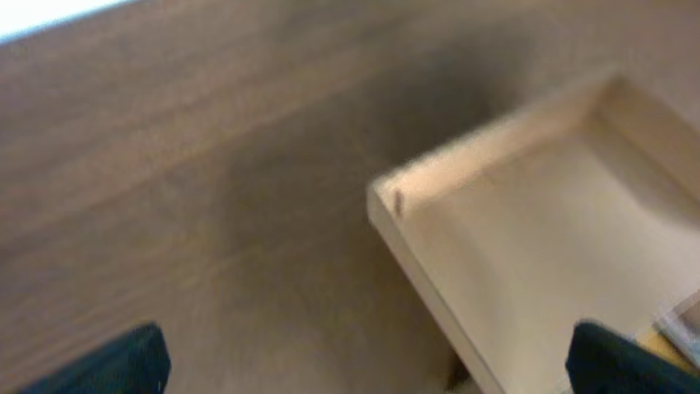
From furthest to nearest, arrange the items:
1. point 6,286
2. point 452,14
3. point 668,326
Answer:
point 452,14 → point 668,326 → point 6,286

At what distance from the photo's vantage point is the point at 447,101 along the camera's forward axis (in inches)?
13.99

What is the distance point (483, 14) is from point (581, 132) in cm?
16.5

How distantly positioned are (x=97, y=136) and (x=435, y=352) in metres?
0.29

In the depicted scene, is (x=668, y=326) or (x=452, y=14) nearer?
(x=668, y=326)

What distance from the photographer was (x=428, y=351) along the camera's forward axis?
299 millimetres

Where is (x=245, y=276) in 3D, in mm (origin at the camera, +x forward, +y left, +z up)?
(297, 73, -56)

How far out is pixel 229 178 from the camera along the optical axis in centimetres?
31.4

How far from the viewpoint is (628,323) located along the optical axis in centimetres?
22.1

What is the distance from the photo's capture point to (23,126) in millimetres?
306

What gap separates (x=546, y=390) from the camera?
0.21 metres

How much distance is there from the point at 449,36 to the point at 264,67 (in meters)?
0.17

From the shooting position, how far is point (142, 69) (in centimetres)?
32.8

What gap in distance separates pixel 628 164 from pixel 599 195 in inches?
1.54

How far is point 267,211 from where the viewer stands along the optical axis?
1.021ft

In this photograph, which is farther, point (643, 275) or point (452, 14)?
point (452, 14)

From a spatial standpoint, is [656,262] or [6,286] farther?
[6,286]

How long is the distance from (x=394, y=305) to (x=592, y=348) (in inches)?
8.96

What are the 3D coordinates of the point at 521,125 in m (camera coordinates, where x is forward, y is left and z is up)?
(0.260, -0.111, 0.046)

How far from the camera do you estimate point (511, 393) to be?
8.04 inches

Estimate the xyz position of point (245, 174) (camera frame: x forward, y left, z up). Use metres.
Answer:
(0.317, 0.078, 0.017)

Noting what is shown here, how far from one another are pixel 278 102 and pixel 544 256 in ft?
0.74

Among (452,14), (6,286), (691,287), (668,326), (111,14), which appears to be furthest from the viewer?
(452,14)
